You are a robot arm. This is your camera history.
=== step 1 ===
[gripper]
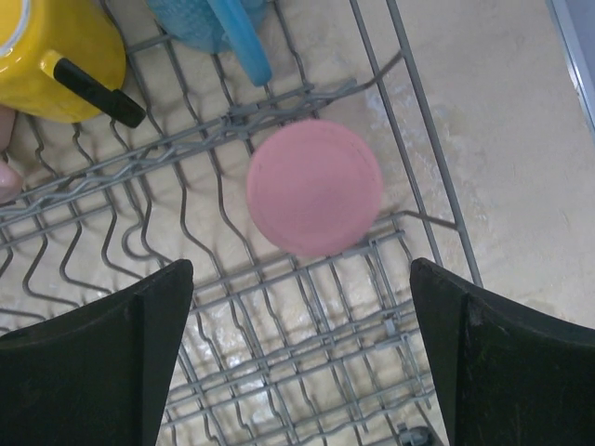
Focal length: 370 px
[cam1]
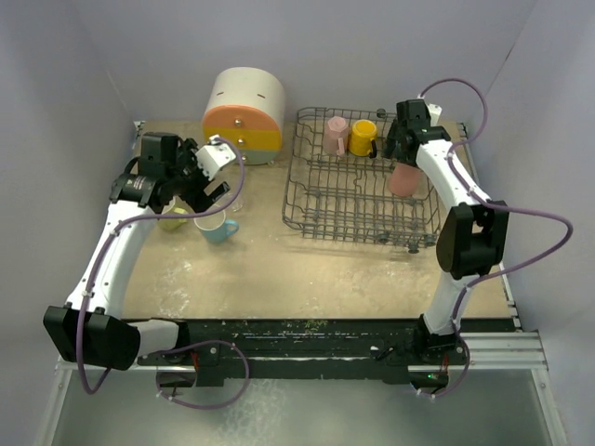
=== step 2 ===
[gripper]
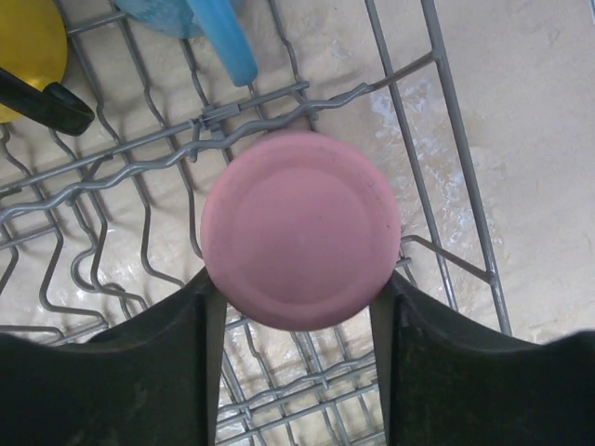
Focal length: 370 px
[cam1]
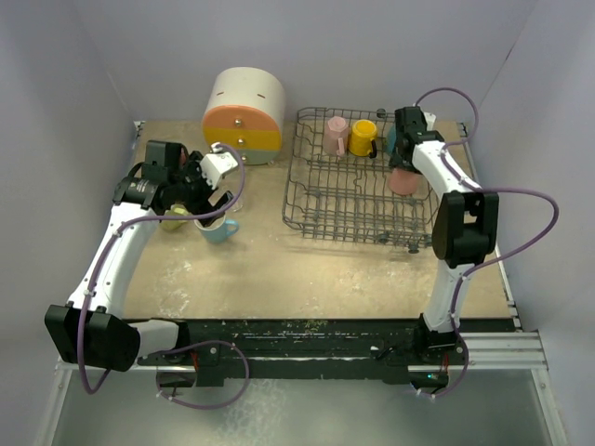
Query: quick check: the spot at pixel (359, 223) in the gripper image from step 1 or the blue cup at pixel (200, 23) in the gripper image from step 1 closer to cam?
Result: spot at pixel (359, 223) in the gripper image from step 1
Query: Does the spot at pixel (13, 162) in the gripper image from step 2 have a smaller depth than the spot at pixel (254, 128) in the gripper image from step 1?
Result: yes
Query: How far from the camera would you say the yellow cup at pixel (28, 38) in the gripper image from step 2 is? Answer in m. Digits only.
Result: 0.172
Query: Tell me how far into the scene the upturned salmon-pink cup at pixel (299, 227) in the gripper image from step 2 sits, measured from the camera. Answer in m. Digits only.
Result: 0.110
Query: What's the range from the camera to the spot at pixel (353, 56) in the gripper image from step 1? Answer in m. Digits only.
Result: 0.280
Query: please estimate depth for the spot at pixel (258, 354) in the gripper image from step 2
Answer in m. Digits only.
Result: 0.260
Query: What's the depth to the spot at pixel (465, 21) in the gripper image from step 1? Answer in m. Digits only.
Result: 0.283
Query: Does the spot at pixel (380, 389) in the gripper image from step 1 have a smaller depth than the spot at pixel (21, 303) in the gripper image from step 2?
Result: no
